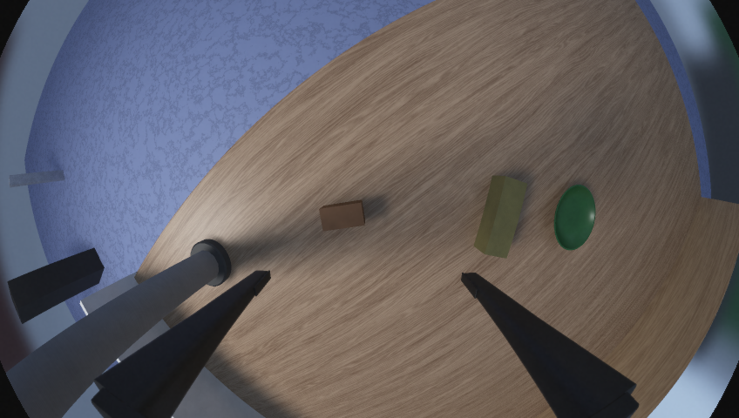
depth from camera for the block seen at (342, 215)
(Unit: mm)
350 mm
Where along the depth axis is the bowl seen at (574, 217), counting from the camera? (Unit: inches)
15 in
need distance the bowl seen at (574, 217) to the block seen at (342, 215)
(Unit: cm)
45 cm
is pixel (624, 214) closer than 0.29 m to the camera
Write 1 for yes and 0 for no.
0
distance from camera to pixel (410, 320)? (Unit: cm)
42 cm
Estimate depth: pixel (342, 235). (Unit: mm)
393 mm
